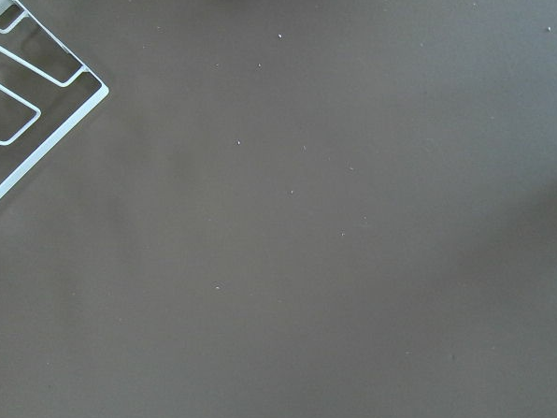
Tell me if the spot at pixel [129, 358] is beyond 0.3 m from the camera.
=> Yes.
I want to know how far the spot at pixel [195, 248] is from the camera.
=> 38.8 cm.
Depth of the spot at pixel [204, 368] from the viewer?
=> 37.7 cm.
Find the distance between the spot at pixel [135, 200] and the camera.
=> 39.0 cm.
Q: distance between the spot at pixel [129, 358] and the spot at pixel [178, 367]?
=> 4.3 cm.
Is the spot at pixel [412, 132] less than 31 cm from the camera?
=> No.
